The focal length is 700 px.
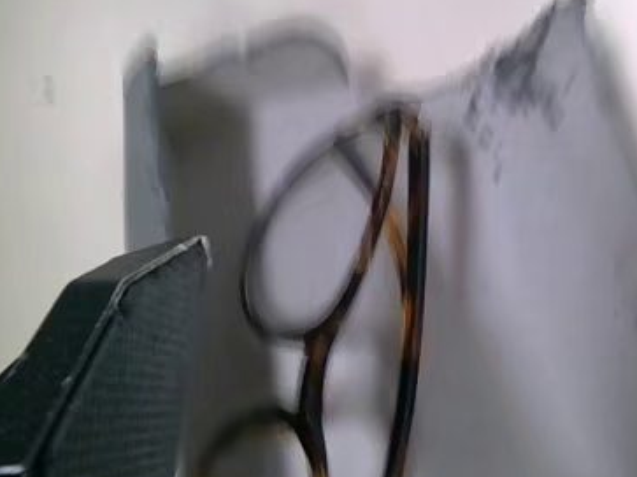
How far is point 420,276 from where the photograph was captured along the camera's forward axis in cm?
16.7

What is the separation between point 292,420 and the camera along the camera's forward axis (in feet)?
0.53

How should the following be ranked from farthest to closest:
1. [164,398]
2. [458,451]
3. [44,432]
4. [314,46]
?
[314,46], [458,451], [164,398], [44,432]

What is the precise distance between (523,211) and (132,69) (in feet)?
0.39

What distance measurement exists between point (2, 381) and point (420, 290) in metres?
0.11

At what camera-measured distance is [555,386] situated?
15.1 centimetres

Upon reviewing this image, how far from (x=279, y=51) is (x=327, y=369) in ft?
0.31

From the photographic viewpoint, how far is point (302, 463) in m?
0.16

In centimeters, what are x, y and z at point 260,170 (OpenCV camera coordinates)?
(-1.5, -1.8, 18.8)

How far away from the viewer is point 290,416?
16.3 centimetres

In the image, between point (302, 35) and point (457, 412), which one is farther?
point (302, 35)

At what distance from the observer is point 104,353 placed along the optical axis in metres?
0.07

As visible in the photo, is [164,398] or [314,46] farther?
[314,46]

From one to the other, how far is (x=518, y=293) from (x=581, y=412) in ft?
0.10

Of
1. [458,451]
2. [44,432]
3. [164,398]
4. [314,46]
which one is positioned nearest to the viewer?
[44,432]

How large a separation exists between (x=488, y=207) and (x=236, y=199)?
0.07 meters

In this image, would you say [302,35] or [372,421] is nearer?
[372,421]

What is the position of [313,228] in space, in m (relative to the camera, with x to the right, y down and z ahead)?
(-0.001, -0.002, 0.179)

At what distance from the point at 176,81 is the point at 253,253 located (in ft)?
0.20

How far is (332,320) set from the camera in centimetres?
16.9

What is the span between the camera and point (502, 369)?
0.15 metres

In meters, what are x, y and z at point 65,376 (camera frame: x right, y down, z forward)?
(-0.023, 0.012, 0.066)

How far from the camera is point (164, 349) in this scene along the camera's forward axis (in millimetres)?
83
